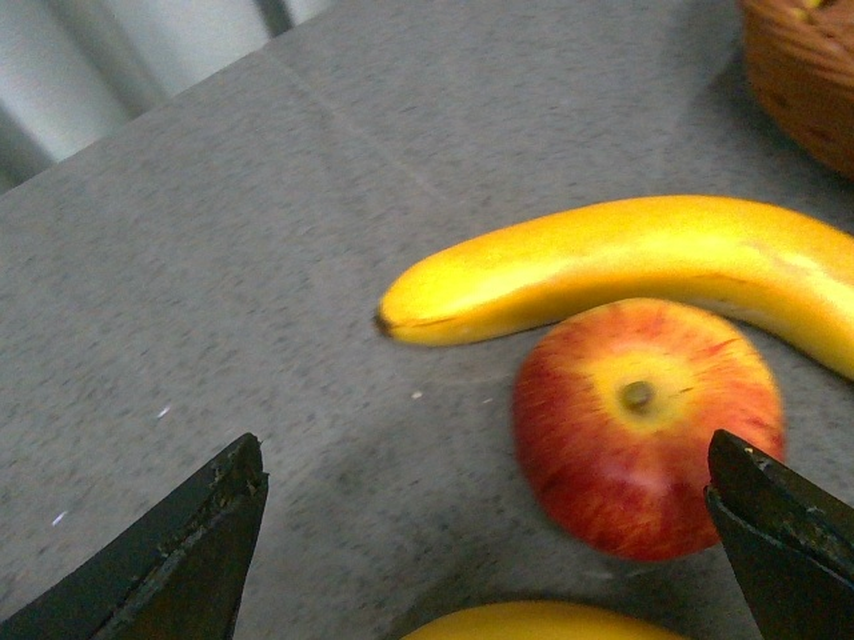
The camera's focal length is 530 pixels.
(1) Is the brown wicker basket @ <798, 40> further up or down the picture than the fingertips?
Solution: Up
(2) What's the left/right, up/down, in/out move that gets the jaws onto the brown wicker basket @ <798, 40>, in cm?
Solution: Right: 13.0 centimeters, up: 6.4 centimeters, forward: 14.7 centimeters
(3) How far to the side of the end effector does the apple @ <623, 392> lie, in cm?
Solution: Right: 4.0 centimeters
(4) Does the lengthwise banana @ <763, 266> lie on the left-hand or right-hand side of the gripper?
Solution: Right
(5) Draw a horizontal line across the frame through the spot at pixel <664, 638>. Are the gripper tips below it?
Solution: No
